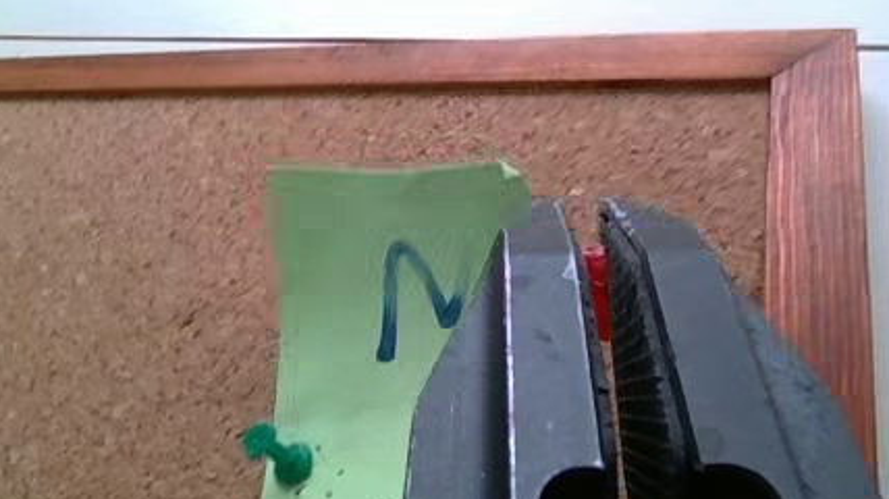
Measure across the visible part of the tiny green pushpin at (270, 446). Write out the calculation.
True size ≈ 1.3 cm
Opposite edges: (249, 429), (307, 475)
Size in the image = √((307 − 249)² + (475 − 429)²) = 74 px
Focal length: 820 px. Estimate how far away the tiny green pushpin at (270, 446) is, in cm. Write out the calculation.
Distance from the camera = focal length × true size / size in the image = 820 × 1.3 / 74 = 14.4 cm
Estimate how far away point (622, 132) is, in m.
0.19
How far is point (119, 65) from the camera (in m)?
0.26
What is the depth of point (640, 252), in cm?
8.2
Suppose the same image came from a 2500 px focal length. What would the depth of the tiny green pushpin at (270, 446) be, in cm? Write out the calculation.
Distance from the camera = focal length × true size / size in the image = 2500 × 1.3 / 74 = 43.9 cm
